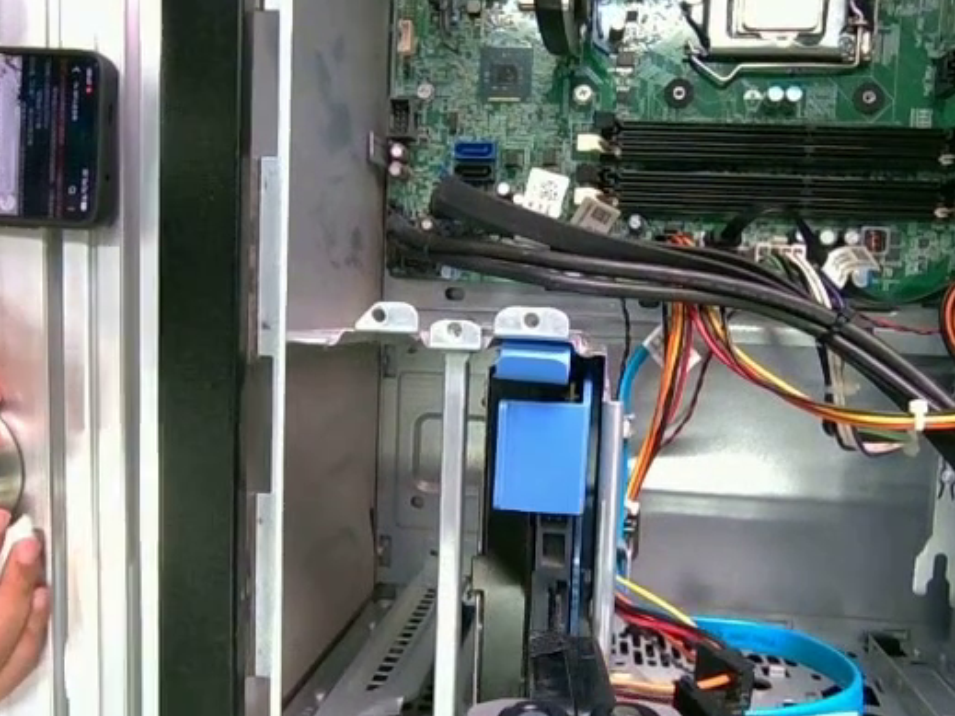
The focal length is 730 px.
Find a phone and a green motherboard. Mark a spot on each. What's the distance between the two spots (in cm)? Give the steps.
Phone: at (24, 116), depth: about 33.1 cm
Green motherboard: at (477, 78), depth: about 30.3 cm
Gap across the image: about 21.0 cm
Depth gap = 33.1 - 30.3 = 2.8 cm
Straight-line distance = sqrt(gap across the image^2 + depth gap^2) = sqrt(21.0^2 + 2.8^2) = 21.2 cm
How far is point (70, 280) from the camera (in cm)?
34.9
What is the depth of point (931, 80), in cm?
28.5
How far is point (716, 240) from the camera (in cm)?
28.2
